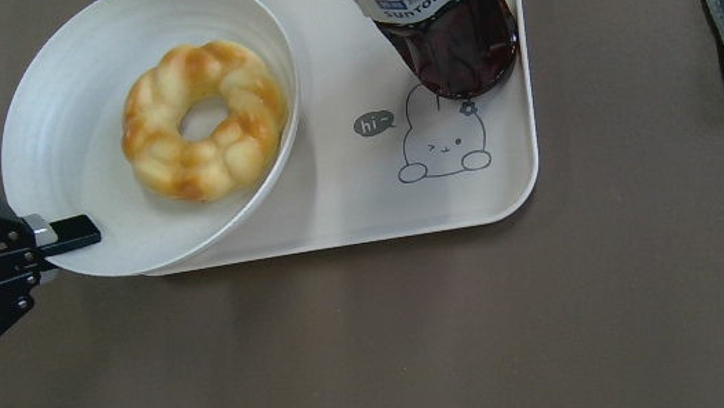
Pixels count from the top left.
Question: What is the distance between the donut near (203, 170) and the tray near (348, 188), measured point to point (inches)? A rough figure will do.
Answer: 4 in

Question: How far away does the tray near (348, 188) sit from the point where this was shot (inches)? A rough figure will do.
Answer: 16 in

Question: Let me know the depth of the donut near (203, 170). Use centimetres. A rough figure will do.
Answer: 38 cm

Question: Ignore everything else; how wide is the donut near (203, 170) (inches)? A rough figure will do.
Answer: 4 in

